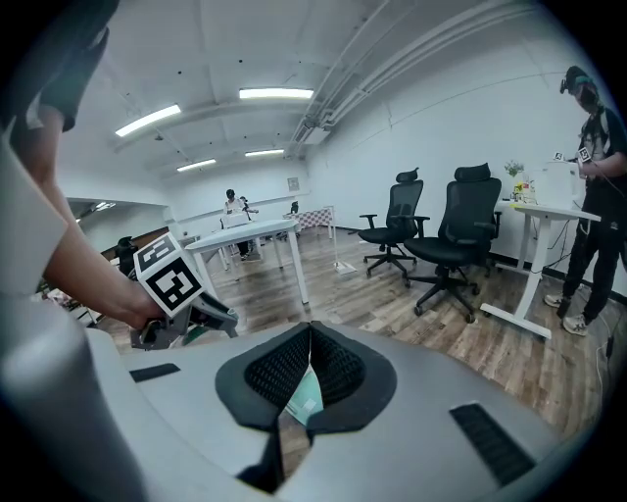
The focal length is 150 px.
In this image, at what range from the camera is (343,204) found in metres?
4.07

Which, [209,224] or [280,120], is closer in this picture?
[280,120]

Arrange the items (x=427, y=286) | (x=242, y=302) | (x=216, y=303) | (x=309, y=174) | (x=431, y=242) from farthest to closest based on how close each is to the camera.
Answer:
1. (x=309, y=174)
2. (x=242, y=302)
3. (x=427, y=286)
4. (x=431, y=242)
5. (x=216, y=303)

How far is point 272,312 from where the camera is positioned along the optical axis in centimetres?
125.9

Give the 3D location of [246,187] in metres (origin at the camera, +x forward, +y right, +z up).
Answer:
(5.010, -2.378, 2.265)

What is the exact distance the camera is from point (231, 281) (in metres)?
2.06

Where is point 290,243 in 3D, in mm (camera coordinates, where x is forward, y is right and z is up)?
(1154, -158, 41)

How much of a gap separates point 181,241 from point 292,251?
554.7 centimetres

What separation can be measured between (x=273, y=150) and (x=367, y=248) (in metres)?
3.94

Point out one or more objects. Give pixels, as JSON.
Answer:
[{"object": "dustpan", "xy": [306, 397]}]

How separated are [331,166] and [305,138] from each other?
110.4 centimetres

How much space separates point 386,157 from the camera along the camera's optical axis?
2362mm

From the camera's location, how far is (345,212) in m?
4.12

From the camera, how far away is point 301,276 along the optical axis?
4.051 feet

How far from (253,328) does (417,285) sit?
1510 mm

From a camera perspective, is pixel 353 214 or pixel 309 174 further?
pixel 309 174

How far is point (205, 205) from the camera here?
462.3 centimetres

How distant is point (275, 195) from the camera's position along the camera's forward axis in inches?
214.74
